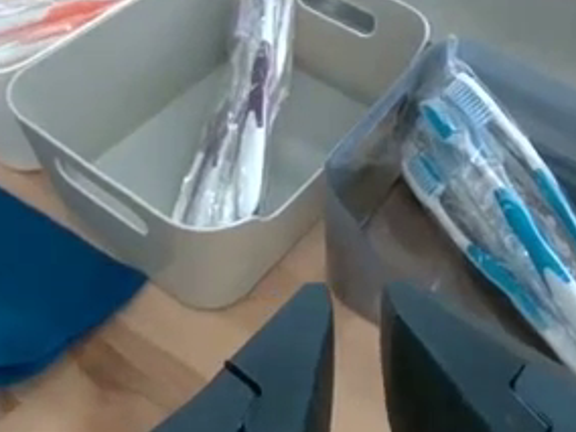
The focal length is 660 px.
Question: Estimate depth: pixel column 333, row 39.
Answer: approximately 403 mm

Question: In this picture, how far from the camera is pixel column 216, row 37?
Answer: approximately 416 mm

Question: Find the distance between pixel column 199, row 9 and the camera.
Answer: approximately 391 mm

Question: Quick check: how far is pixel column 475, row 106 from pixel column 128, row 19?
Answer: approximately 189 mm

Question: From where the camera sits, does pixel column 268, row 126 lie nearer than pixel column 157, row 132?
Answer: yes

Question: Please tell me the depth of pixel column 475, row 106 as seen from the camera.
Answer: approximately 339 mm

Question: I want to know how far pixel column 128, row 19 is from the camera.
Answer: approximately 352 mm

